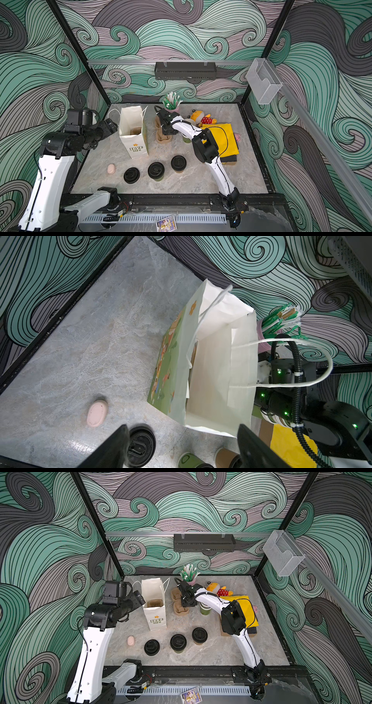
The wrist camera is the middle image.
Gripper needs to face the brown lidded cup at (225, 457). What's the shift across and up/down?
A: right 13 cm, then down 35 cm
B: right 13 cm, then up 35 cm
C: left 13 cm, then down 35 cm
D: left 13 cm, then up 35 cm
A: right 13 cm, then down 35 cm

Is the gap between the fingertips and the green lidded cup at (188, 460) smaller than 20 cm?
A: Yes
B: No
B: No

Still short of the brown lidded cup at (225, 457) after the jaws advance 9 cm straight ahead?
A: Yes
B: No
A: Yes

